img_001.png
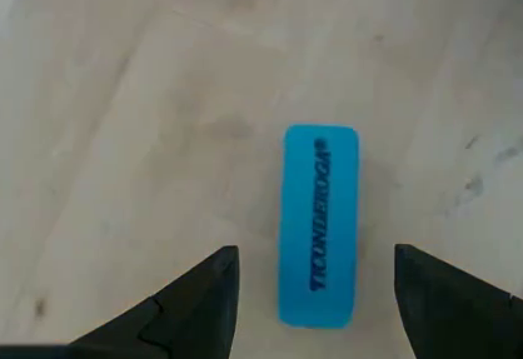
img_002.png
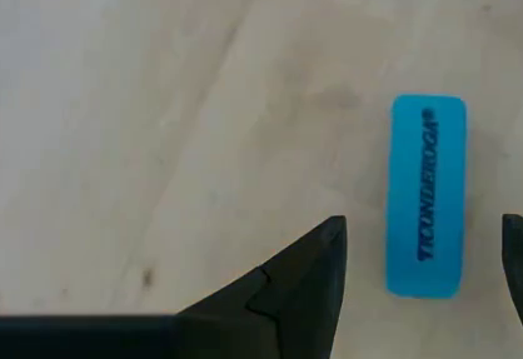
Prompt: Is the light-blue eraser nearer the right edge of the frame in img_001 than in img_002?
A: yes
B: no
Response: B

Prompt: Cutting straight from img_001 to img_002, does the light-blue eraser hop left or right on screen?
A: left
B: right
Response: B

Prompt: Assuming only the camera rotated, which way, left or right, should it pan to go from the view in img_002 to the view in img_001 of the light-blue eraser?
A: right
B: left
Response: A

